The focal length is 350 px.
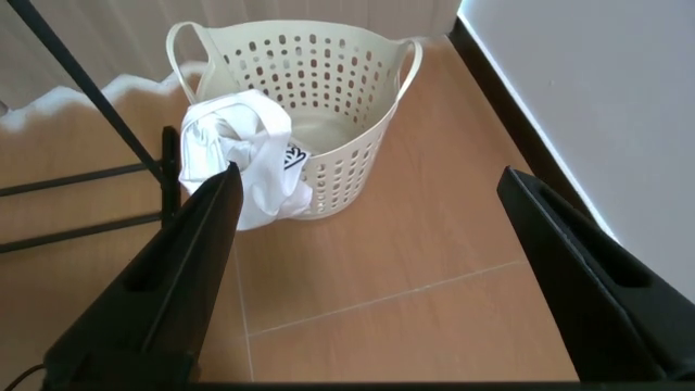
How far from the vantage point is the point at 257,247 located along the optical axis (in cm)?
86.0

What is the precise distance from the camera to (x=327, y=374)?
2.369ft

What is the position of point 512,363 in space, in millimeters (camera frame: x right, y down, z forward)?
(358, 357, 741)

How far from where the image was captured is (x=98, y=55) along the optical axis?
1003mm

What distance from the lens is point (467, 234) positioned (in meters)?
0.891

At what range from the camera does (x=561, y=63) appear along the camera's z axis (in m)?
0.836

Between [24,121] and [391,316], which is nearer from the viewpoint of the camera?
[391,316]

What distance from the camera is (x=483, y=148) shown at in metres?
1.030

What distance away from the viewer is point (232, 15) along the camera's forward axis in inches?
39.66

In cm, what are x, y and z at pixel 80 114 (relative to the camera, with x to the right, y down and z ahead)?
(-81.5, -25.5, 105.7)

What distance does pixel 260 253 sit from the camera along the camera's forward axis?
2.797 ft

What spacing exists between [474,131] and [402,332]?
0.636 metres

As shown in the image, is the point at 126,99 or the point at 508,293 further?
the point at 126,99

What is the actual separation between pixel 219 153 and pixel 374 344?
50.8 cm

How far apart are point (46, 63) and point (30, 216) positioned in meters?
0.435

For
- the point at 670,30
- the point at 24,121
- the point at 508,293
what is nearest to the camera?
the point at 670,30

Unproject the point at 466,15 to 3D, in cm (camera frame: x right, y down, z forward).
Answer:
(40.5, -60.8, 115.5)

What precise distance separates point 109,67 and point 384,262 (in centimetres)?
100.7

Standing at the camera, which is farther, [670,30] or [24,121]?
[24,121]

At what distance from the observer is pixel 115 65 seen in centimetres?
105.6

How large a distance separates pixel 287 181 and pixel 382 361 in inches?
17.64

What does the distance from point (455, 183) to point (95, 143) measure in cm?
104.2

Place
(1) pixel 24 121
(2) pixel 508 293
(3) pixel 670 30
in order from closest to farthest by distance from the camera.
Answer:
(3) pixel 670 30, (2) pixel 508 293, (1) pixel 24 121
